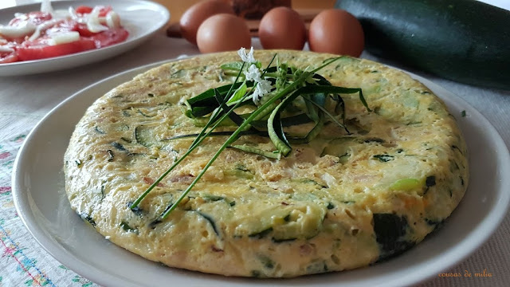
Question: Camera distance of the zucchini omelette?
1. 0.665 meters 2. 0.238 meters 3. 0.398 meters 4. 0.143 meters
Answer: 3

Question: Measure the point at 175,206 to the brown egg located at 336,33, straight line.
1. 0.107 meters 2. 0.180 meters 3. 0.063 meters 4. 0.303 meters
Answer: 4

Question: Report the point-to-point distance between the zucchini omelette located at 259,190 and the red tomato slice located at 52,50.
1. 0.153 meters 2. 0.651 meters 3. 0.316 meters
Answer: 3

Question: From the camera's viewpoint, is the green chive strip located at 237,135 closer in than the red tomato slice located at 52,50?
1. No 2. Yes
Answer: 2

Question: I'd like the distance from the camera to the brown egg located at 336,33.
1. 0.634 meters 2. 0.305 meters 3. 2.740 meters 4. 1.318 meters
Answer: 1

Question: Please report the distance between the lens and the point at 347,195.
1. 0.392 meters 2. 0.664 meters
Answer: 1

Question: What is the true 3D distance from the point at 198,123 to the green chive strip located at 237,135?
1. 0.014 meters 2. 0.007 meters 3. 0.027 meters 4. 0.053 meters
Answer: 4

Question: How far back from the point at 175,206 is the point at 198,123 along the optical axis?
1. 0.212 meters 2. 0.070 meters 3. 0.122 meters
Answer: 2

